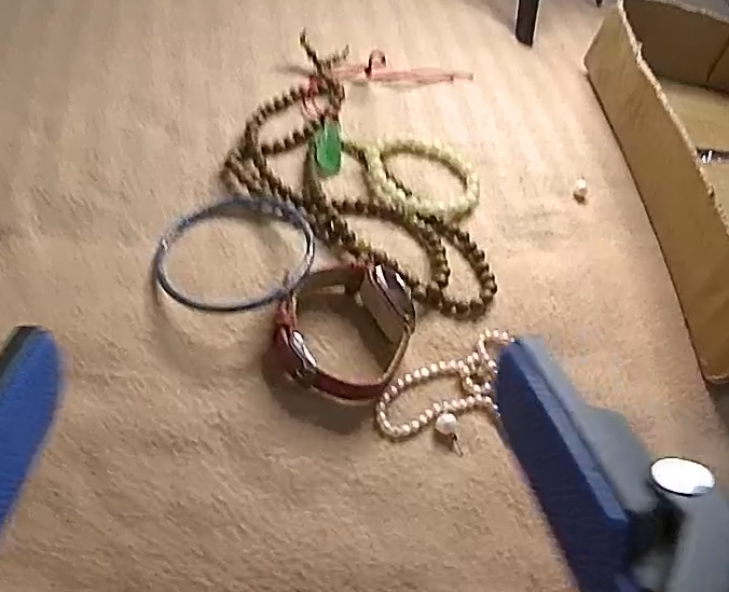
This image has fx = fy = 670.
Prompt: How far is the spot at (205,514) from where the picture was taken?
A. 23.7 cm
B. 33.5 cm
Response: A

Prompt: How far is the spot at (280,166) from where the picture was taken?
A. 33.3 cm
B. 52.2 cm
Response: A

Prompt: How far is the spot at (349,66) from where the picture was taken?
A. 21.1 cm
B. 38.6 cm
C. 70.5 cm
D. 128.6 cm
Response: B

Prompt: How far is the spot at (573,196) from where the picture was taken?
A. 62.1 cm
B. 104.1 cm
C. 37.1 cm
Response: C

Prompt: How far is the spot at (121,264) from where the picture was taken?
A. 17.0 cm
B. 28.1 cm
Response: B

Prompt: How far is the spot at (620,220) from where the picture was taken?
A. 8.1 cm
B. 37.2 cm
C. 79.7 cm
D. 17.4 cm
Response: B

